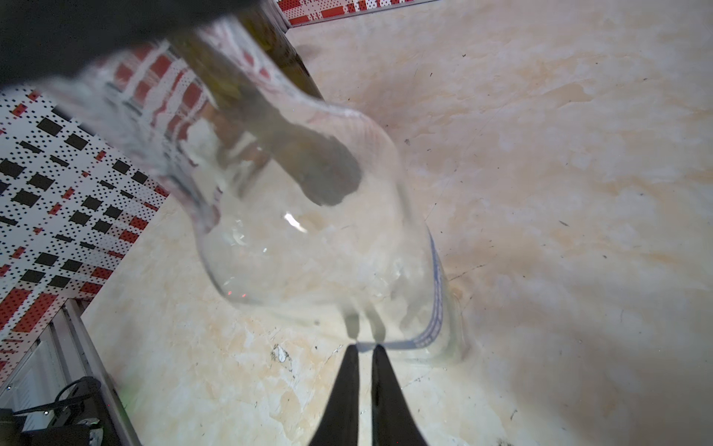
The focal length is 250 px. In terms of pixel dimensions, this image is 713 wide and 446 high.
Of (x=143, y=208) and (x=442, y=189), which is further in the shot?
(x=143, y=208)

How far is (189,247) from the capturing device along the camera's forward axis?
40.5cm

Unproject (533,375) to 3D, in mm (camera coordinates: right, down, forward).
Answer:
(127, 105, 181)

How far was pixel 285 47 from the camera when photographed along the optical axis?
0.701 feet

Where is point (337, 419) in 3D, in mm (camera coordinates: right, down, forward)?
(-6, 48, 64)

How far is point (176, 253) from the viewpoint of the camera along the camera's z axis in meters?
0.410

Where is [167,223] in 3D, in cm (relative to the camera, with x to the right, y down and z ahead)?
(-35.6, 0.7, 46.2)

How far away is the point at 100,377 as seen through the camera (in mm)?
354

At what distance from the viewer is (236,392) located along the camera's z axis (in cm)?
26.5

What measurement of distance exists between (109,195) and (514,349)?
2.277 ft

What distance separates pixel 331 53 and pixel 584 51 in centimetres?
39.4

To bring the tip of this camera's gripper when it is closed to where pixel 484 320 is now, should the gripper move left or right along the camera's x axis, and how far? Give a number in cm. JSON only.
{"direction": "right", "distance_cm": 10.3}

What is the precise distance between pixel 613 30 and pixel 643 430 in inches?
13.90

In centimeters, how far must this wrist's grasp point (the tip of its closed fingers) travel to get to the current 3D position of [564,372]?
17.2

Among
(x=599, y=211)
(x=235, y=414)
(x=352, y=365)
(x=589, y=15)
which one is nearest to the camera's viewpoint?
(x=352, y=365)

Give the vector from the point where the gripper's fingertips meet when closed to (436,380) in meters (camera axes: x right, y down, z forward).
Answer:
(0.062, 0.070, 0.106)

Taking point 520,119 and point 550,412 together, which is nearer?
point 550,412

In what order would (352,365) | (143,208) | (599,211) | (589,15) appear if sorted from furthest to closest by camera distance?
(143,208)
(589,15)
(599,211)
(352,365)

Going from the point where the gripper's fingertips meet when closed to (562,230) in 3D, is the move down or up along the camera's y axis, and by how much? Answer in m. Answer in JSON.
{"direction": "up", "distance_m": 0.041}

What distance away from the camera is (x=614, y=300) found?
0.593 ft

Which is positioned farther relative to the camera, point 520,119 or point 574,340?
point 520,119

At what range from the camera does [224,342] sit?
0.298 m

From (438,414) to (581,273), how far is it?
151mm

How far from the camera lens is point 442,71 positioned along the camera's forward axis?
1.145 ft

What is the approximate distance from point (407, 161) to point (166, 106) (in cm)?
26.5

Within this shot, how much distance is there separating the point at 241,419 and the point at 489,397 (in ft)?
0.765

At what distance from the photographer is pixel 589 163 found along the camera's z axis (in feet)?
0.742
